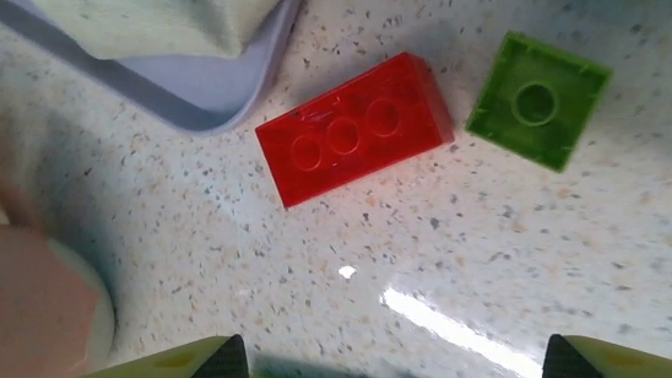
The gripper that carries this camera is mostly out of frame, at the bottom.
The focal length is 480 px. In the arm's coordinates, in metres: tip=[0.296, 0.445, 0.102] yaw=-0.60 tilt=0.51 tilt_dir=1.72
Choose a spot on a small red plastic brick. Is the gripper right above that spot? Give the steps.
Small red plastic brick: at (388, 115)
Going straight down, the gripper lands at: (480, 254)
Gap right in the image: about -0.025 m
Gap up in the image: about 0.049 m
Image right, in the arm's axes = (cos(yaw), sin(yaw)) = (cos(-0.60), sin(-0.60)) = (0.825, -0.565)
Image up, in the arm's axes = (-sin(yaw), cos(yaw)) = (0.565, 0.825)
Move = gap right * image right + gap up * image up = -0.025 * (0.825, -0.565) + 0.049 * (0.565, 0.825) = (0.007, 0.055) m
Goal = tip + move = (0.296, 0.445) + (0.007, 0.055) = (0.303, 0.500) m
Length of the move = sqrt(0.007^2 + 0.055^2) = 0.055 m
Lined up (within 0.02 m)? 0.055 >= 0.02, so no
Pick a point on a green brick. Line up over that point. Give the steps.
Green brick: at (540, 93)
Going straight down, the gripper lands at: (480, 254)
Gap right in the image: about 0.022 m
Gap up in the image: about 0.055 m
Image right, in the arm's axes = (cos(yaw), sin(yaw)) = (cos(-0.60), sin(-0.60)) = (0.825, -0.565)
Image up, in the arm's axes = (-sin(yaw), cos(yaw)) = (0.565, 0.825)
Move = gap right * image right + gap up * image up = 0.022 * (0.825, -0.565) + 0.055 * (0.565, 0.825) = (0.049, 0.033) m
Goal = tip + move = (0.296, 0.445) + (0.049, 0.033) = (0.345, 0.478) m
Length of the move = sqrt(0.049^2 + 0.033^2) = 0.059 m
Lined up before the move (within 0.02 m)? 0.059 >= 0.02, so no
